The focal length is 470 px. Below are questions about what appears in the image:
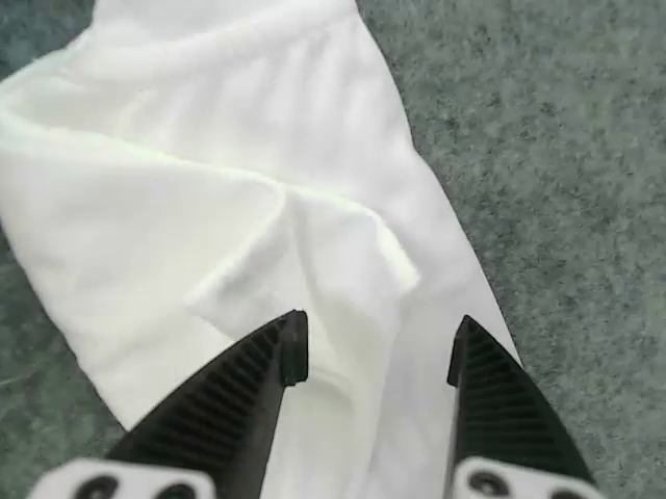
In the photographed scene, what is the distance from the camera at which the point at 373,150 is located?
5.54 inches

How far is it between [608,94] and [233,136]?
0.128 meters

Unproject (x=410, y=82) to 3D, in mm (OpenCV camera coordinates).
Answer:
(21, -53, 149)

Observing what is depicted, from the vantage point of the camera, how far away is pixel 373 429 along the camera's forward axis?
157 millimetres

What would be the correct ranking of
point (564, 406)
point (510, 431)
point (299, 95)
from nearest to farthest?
point (510, 431), point (299, 95), point (564, 406)

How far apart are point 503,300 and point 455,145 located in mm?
59

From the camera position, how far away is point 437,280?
0.494 feet

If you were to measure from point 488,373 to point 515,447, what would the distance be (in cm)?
2.4

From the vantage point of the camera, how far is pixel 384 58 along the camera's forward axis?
0.481ft

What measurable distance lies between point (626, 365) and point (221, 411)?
0.164 m

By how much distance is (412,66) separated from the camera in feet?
0.488

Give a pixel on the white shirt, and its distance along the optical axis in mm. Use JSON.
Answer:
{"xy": [260, 208], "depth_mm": 137}

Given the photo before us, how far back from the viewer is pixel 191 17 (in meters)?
0.127

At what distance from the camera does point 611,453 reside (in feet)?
0.627

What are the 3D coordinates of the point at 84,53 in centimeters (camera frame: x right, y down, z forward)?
(-6.9, -5.3, 12.6)

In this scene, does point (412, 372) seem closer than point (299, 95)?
No

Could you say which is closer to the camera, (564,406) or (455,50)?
(455,50)

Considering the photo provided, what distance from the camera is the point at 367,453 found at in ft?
0.518
